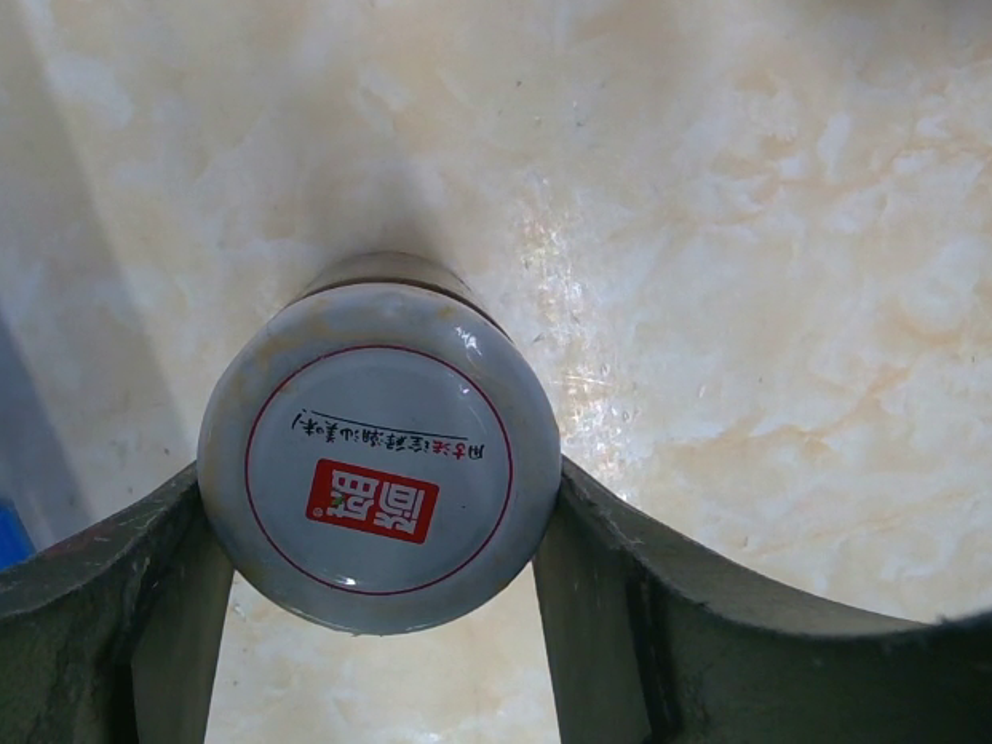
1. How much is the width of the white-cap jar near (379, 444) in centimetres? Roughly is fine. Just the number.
6
